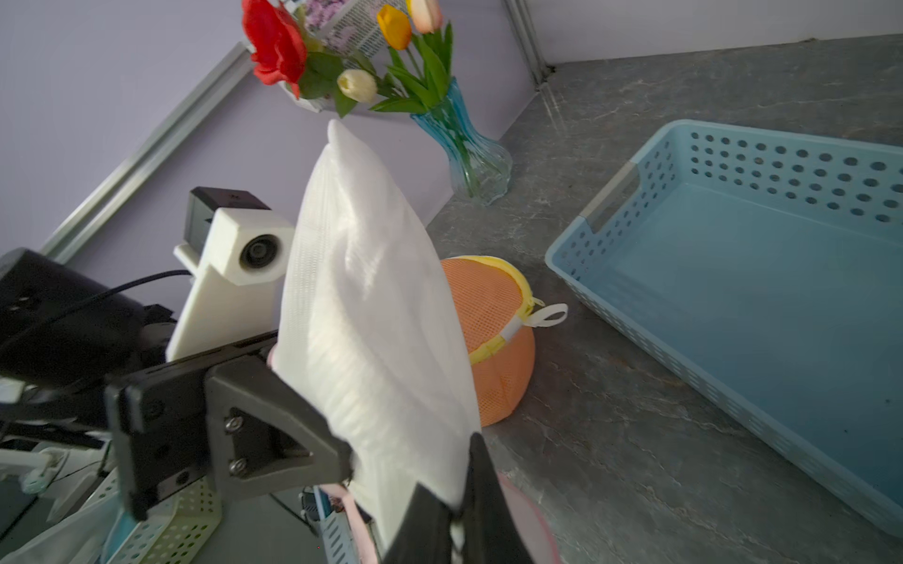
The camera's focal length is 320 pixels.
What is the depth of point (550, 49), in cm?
69.9
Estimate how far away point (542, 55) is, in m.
0.724
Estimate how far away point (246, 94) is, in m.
0.486
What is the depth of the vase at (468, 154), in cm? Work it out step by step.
Physical size ~ 18.6 cm
Edges: (434, 106), (499, 197)
Size in the image = sqrt((499 - 434)**2 + (197 - 106)**2) = 112 px
Distance from the camera = focal length * physical size / size in the image = 320 * 18.6 / 112 = 53.1 cm
